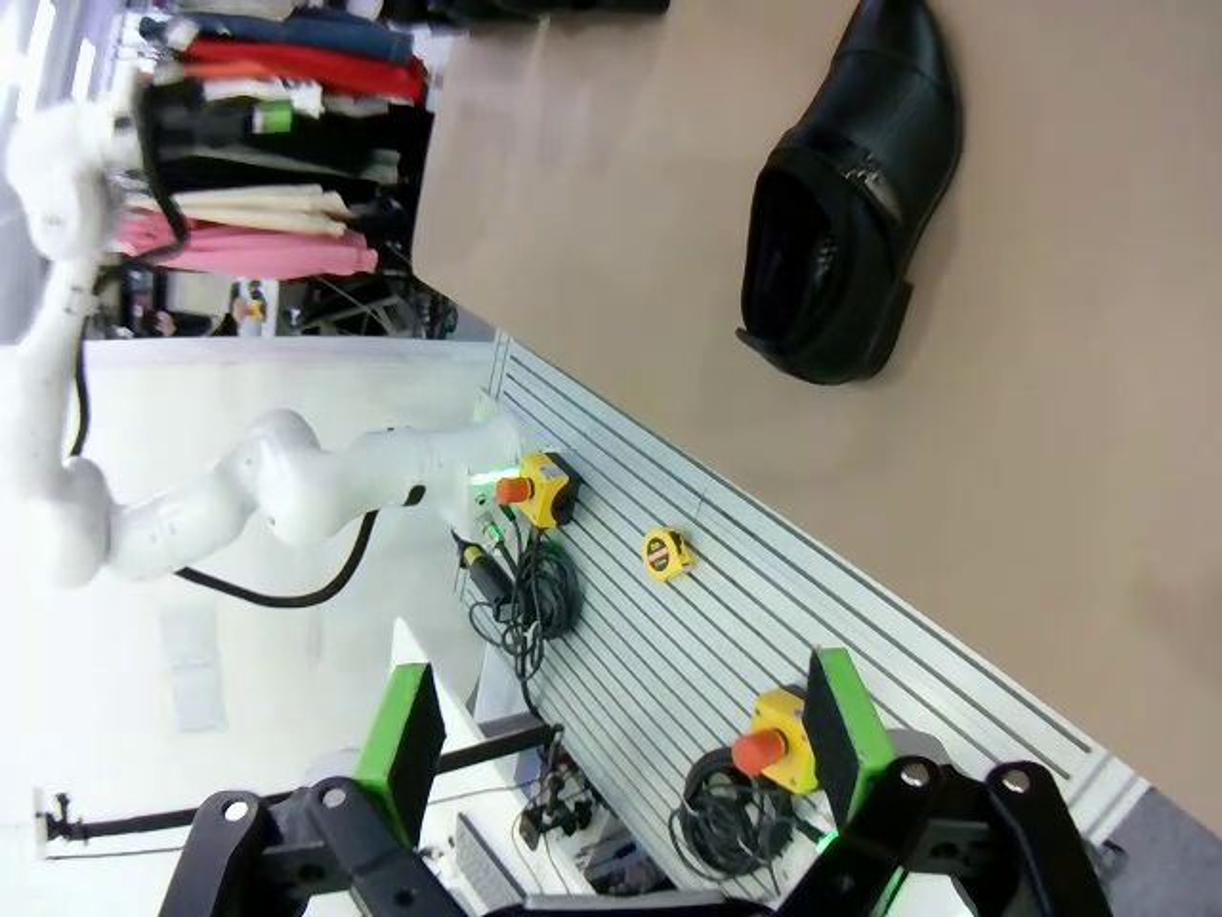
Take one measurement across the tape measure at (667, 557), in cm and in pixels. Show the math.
Actual span ≈ 5.6 cm
Opposite edges: (652, 532), (677, 573)
Span in pixels = √((677 - 652)² + (573 - 532)²) = 48 px
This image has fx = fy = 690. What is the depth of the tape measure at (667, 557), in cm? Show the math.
Depth = focal length × actual span / span in pixels = 690 × 5.6 / 48 = 80.5 cm
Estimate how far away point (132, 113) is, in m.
0.506
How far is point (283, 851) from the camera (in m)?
0.088
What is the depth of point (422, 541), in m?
2.202
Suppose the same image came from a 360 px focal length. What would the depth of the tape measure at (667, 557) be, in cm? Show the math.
Depth = focal length × actual span / span in pixels = 360 × 5.6 / 48 = 42.0 cm
